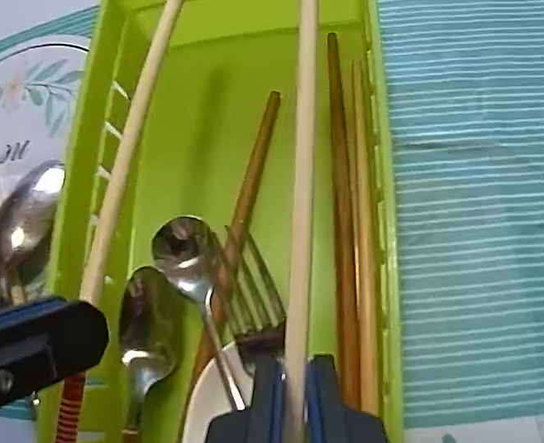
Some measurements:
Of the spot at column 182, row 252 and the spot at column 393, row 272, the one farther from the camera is the spot at column 182, row 252.
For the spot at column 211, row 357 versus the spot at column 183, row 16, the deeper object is the spot at column 183, row 16.
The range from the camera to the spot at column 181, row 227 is 19.6 cm.
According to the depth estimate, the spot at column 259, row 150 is 20.9 cm from the camera.
